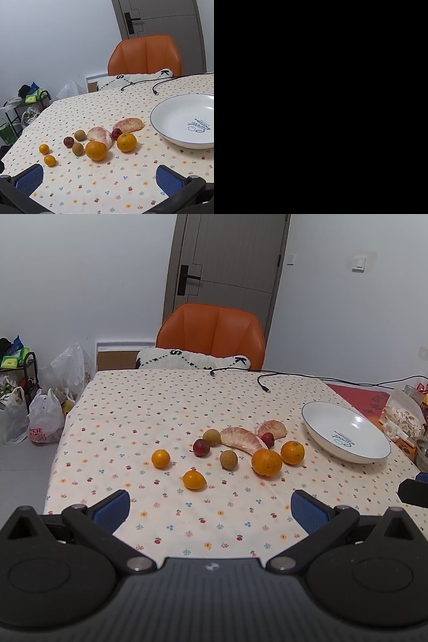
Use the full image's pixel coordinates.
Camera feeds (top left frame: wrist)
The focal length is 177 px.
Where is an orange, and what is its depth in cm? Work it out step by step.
Pixel: (126, 142)
Endpoints: (123, 132), (129, 152)
Size in the image = sqrt((129 - 123)^2 + (152 - 132)^2) = 21 px
Physical size ≈ 4.0 cm
Depth = focal length * physical size / size in the image = 177 * 4.0 / 21 = 33.7 cm
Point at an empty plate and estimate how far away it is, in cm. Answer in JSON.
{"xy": [197, 121], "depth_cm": 36.3}
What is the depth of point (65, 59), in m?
1.896
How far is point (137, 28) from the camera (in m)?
1.608
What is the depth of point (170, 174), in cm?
10.8
